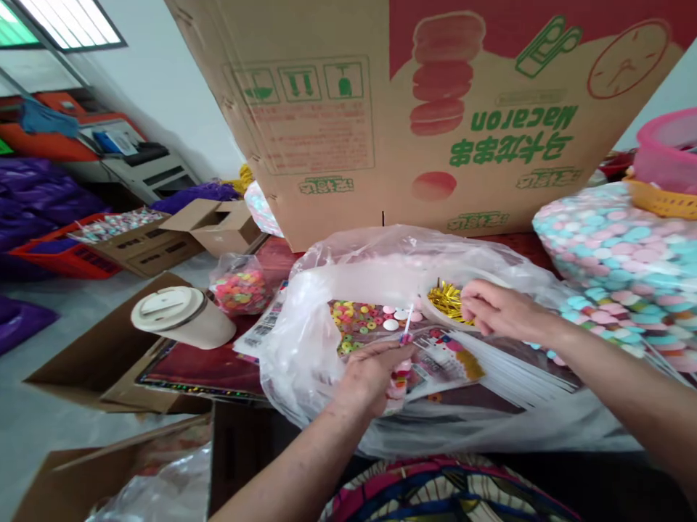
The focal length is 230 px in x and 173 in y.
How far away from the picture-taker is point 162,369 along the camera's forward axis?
0.407 metres

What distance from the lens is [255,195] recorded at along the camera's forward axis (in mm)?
659

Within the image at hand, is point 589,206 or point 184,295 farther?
point 589,206

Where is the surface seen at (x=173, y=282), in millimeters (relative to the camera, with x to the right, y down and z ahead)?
(-650, 107, 925)

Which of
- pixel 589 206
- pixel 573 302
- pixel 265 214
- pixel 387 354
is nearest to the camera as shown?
pixel 387 354

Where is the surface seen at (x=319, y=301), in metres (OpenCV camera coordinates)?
(-0.031, 0.060, 0.258)

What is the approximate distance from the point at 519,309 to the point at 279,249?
588mm

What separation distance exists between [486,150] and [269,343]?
0.555m

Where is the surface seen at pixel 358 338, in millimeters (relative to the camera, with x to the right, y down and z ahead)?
(19, 179, 399)

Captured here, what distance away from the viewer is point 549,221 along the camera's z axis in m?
0.461

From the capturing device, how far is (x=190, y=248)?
1.691 metres

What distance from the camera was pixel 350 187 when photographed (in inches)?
18.82

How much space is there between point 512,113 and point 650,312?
47.3 cm

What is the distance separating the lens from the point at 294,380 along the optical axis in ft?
0.856

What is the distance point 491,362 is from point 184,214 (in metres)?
1.811

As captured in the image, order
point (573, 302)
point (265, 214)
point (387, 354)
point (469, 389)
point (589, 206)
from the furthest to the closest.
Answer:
point (265, 214) → point (589, 206) → point (573, 302) → point (469, 389) → point (387, 354)

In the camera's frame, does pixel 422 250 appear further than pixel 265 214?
No

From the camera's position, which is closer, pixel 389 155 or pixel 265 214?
pixel 389 155

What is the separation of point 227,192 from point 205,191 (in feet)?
0.491

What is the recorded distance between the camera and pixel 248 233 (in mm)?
1414

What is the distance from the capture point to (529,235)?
612 mm

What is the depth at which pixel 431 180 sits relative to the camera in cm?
46.9

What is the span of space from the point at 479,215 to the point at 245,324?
62.0 centimetres
